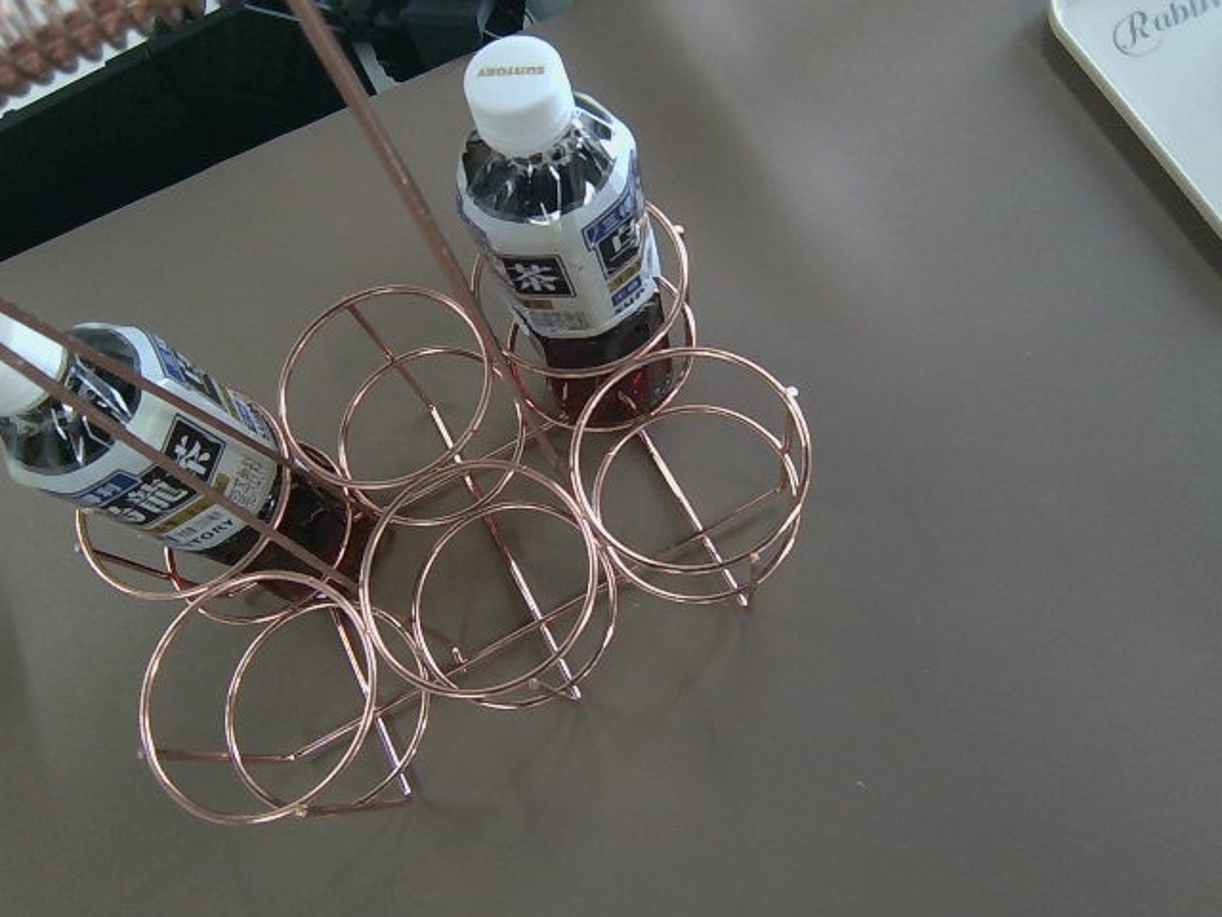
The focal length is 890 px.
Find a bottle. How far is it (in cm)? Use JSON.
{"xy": [548, 176], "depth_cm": 27.5}
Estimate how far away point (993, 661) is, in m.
0.394
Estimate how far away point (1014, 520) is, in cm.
41.3
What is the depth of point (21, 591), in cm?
46.2
